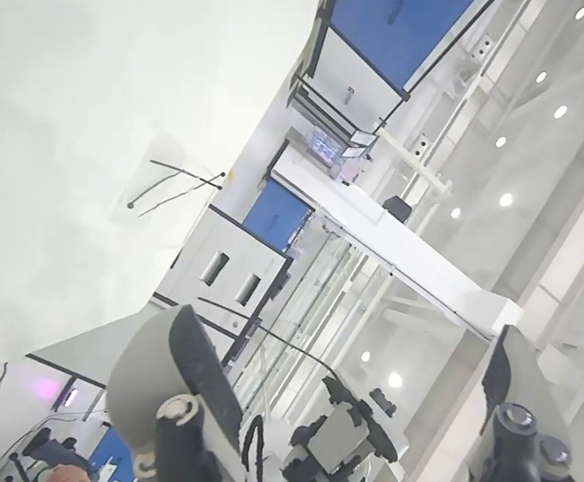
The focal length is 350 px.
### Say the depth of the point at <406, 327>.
About 5.82 meters.

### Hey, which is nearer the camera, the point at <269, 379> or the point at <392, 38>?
The point at <392, 38>.

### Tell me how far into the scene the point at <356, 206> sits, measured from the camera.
About 4.47 meters.

